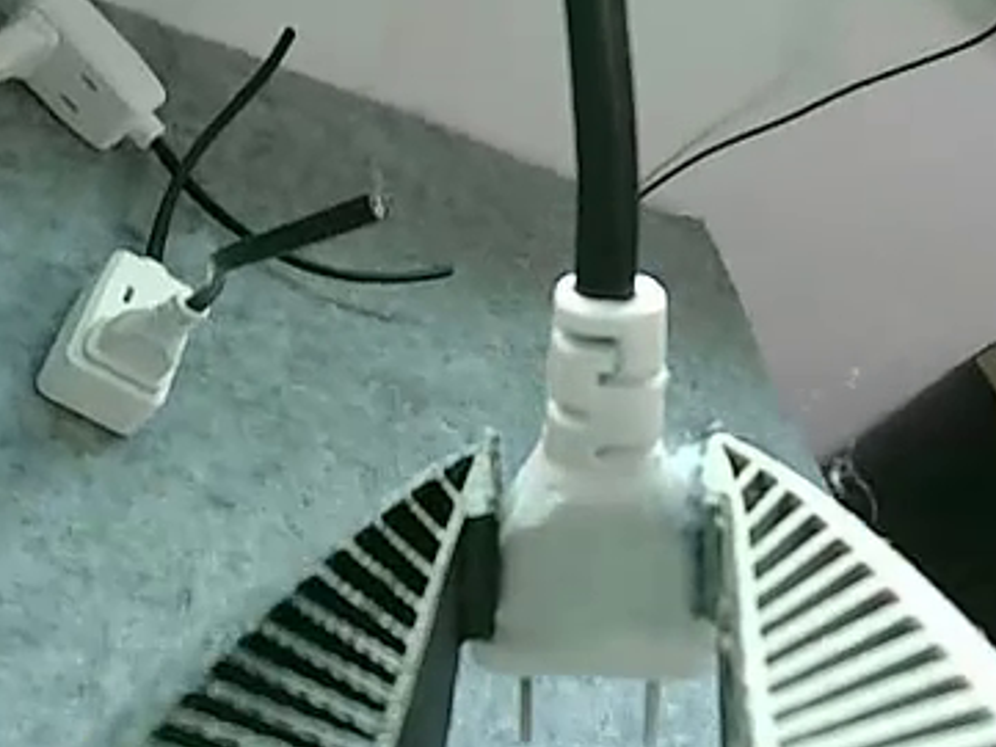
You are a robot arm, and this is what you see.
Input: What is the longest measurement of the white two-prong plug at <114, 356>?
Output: It measures roughly 4.9 cm.
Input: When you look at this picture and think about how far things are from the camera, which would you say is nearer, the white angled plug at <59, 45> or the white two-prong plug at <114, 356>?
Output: Closer: the white two-prong plug
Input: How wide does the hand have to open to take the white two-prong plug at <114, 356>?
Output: About 3.3 cm.
